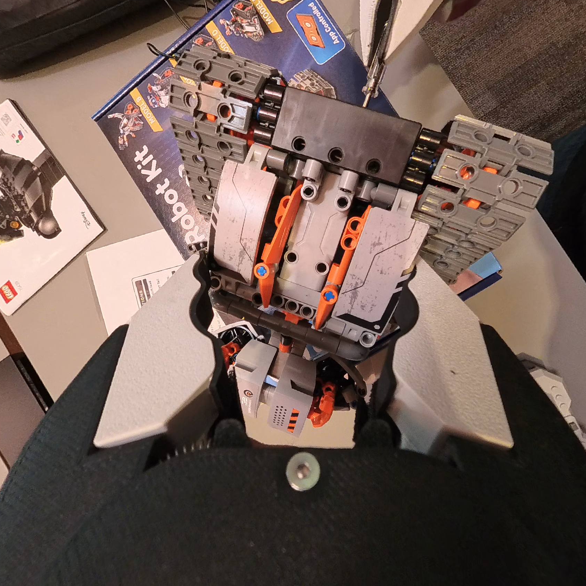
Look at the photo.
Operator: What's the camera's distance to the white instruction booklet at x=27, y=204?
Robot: 349 mm
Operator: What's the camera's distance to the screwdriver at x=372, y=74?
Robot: 140 mm
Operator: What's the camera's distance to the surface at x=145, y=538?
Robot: 45 mm
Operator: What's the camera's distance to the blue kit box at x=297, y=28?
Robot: 217 mm
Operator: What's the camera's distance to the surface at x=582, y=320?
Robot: 253 mm
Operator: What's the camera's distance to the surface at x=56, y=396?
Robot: 375 mm
